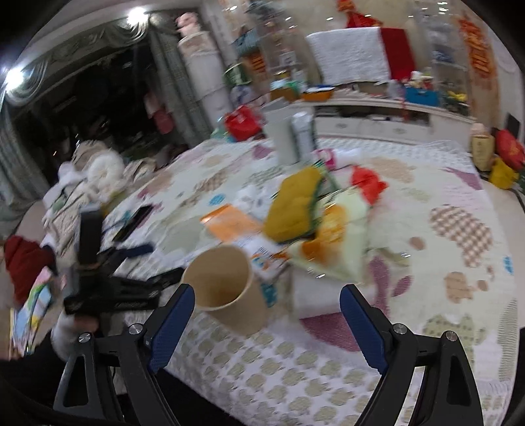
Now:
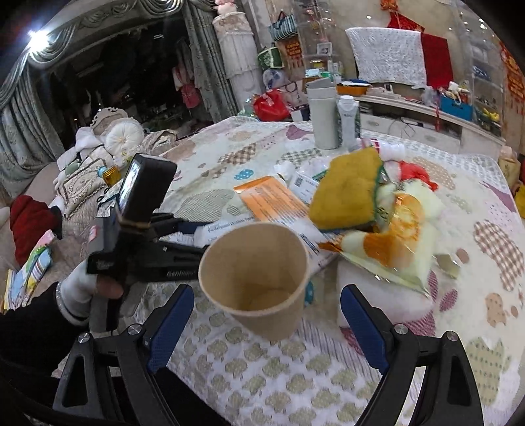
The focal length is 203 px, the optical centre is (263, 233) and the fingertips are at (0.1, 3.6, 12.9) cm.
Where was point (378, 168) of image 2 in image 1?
[317, 183]
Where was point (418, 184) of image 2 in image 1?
[347, 192]
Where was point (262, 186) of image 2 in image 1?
[225, 213]
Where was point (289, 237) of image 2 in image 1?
[239, 256]
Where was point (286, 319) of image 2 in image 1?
[253, 317]
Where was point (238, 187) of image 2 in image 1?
[208, 216]
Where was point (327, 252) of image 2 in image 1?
[281, 260]
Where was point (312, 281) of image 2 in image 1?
[275, 285]
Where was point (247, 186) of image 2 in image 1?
[213, 214]
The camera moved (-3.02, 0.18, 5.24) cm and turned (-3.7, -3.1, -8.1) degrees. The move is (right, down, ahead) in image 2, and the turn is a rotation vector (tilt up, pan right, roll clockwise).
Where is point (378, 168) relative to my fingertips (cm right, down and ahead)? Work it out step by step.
Match in image 1: (317, 183)
Lens distortion: too large to triangulate
Depth ≈ 17.8 cm
Right of the camera ≈ 11.9 cm
Down from the camera ≈ -6.7 cm
From the fingertips = (right, down, depth) - fingertips = (11.9, -6.7, 17.8) - (0.1, 3.6, 12.9) = (11.8, -10.3, 4.9) cm
Between the fingers? no
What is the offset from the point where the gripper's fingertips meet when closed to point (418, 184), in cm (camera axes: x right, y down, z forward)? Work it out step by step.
Match in image 1: (347, 192)
Lens distortion: too large to triangulate
Depth ≈ 13.2 cm
Right of the camera ≈ 13.1 cm
Down from the camera ≈ -4.2 cm
From the fingertips = (right, down, depth) - fingertips = (13.1, -4.2, 13.2) - (0.1, 3.6, 12.9) = (13.0, -7.8, 0.3) cm
Between the fingers? no
